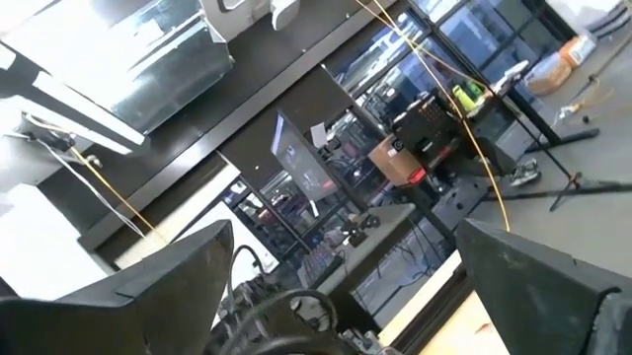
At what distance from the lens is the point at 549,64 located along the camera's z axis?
3.655m

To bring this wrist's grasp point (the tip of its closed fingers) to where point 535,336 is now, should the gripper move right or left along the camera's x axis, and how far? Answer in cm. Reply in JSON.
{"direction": "right", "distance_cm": 3.9}

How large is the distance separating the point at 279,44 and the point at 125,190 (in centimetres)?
226.4

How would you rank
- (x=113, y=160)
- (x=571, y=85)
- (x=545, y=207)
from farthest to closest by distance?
(x=571, y=85), (x=113, y=160), (x=545, y=207)

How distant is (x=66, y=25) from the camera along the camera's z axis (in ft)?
6.744

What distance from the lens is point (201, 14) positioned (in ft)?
8.994

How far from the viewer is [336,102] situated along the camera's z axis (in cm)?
357.5

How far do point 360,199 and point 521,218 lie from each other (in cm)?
163.0

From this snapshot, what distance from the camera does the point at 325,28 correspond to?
3632mm

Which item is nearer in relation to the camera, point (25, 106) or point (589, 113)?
point (25, 106)

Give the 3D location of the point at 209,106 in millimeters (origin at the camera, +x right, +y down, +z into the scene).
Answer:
(-1212, -777, 3444)

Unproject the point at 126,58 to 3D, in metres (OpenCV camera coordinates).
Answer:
(-1.565, -0.956, 2.539)

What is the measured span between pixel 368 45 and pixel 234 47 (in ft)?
4.925

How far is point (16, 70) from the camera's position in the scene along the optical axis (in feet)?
4.156

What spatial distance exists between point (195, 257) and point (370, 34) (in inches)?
156.25

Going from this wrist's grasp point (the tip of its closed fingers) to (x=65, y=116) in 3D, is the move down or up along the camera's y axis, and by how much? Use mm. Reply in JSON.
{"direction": "up", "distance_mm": 330}

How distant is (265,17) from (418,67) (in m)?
1.821

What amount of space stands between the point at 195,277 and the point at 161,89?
3.383 metres

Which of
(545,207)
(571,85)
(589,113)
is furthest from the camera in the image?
(571,85)

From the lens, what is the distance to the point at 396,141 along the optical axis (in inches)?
96.77

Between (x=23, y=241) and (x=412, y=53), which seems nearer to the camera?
(x=23, y=241)

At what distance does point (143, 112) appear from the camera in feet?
10.018

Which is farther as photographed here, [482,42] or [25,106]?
[482,42]

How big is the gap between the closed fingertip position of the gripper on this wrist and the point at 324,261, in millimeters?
1064

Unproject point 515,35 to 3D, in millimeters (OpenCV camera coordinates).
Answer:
(2270, -1678, 3717)

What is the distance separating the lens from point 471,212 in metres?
3.130

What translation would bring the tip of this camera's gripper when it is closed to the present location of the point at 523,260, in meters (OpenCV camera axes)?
(0.038, 0.002, -0.032)
